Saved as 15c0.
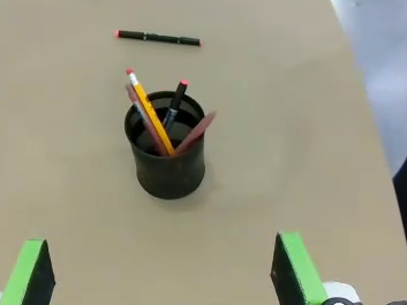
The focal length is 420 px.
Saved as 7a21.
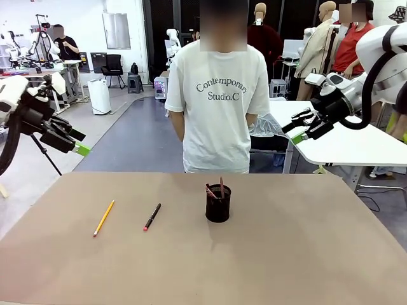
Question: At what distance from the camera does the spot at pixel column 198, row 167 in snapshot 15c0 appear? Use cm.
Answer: It's about 45.8 centimetres away.

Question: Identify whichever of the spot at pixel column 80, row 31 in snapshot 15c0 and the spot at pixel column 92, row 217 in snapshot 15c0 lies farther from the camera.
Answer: The spot at pixel column 80, row 31 in snapshot 15c0 lies farther out.

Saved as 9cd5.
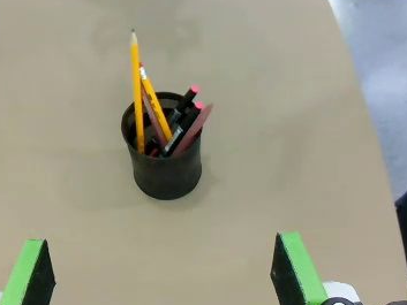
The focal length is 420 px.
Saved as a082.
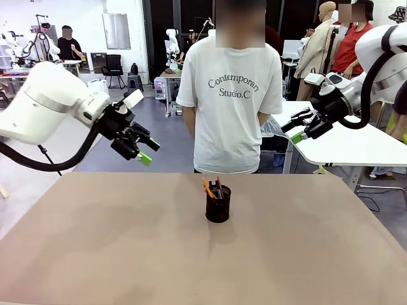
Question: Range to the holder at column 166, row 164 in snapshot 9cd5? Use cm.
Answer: It's about 41.4 centimetres away.

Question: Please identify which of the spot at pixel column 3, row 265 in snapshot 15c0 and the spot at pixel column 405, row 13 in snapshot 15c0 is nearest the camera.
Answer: Looks like the spot at pixel column 3, row 265 in snapshot 15c0.

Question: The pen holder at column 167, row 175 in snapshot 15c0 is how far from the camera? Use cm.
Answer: 43.5 centimetres, roughly.

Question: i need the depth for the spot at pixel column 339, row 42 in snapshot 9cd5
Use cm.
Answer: Maybe 62.2 centimetres.

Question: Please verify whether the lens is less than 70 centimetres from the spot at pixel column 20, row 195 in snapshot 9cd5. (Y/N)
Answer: Y

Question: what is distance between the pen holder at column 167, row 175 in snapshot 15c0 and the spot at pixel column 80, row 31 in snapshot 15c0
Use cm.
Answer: Approximately 33.3 centimetres.

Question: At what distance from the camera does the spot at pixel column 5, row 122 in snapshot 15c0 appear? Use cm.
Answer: It's roughly 53.8 centimetres from the lens.

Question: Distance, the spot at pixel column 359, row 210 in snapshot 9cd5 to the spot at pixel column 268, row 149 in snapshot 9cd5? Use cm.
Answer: Close to 13.7 centimetres.

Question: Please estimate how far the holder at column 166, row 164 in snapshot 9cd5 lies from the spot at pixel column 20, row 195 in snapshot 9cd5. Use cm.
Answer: About 20.5 centimetres, straight-line.

